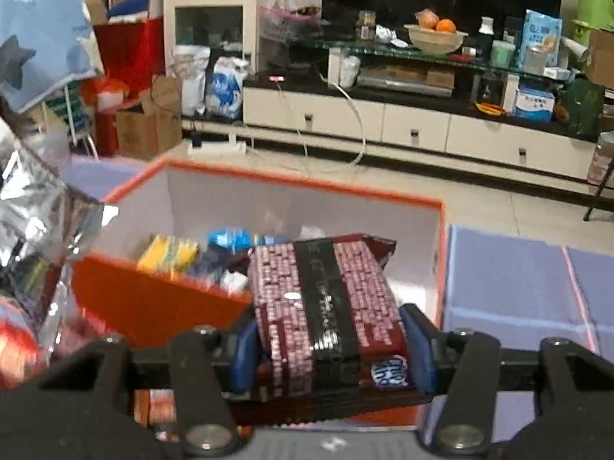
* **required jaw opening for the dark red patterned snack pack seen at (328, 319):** 41 millimetres.
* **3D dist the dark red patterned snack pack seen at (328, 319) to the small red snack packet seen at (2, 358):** 290 millimetres.
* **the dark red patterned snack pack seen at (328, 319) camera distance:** 121 millimetres.
